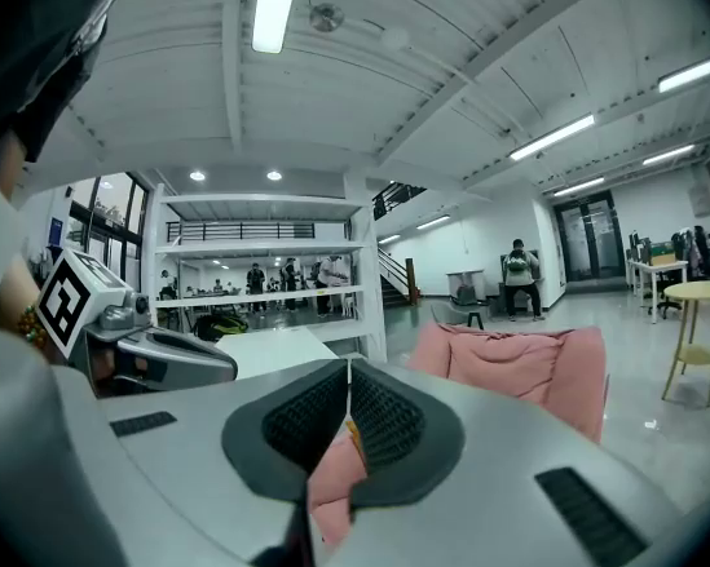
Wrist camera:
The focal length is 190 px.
the spot at <259, 333> depth - 135 cm.
pink chair pixel - <523, 360>
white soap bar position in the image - White soap bar not visible.
